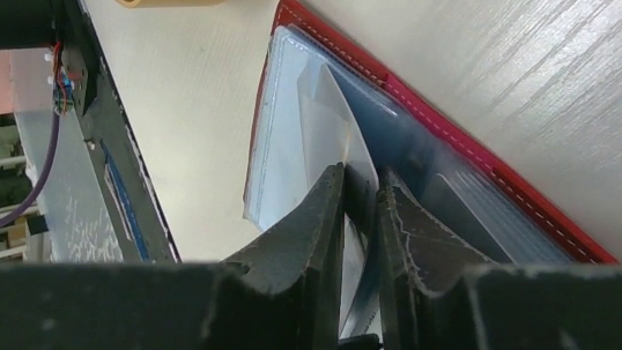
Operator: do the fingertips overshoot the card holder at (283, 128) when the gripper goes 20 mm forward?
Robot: No.
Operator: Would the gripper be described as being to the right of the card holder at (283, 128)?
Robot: Yes.
